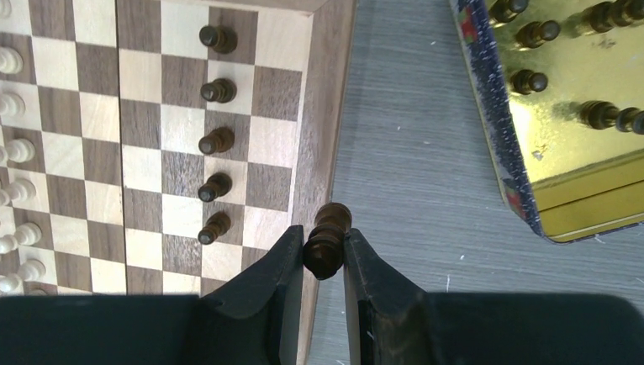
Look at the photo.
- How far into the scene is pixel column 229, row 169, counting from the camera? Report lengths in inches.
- approx. 9.6 inches
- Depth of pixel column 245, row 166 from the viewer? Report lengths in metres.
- approx. 0.243 metres
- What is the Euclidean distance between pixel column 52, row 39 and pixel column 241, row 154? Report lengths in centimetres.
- approx. 13.9 centimetres
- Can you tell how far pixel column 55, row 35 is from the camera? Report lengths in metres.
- approx. 0.234 metres
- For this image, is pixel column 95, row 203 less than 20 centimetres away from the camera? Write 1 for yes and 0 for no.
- 0
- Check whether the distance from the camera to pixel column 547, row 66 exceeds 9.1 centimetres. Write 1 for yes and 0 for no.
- 1
